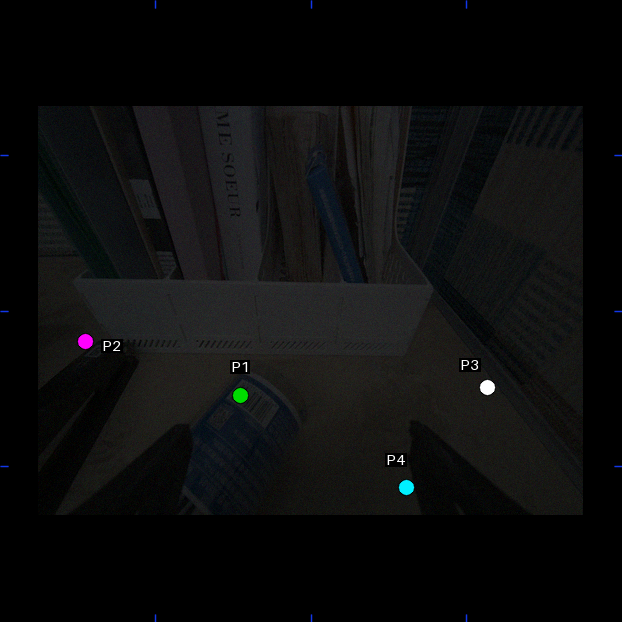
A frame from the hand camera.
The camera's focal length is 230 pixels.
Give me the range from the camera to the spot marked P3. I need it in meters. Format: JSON {"answer_m": 0.249}
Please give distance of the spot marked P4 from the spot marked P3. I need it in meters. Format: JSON {"answer_m": 0.141}
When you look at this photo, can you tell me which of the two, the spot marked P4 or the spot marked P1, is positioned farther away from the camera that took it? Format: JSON {"answer": "spot marked P4"}
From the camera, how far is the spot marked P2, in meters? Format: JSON {"answer_m": 0.259}
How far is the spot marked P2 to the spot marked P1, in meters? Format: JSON {"answer_m": 0.246}
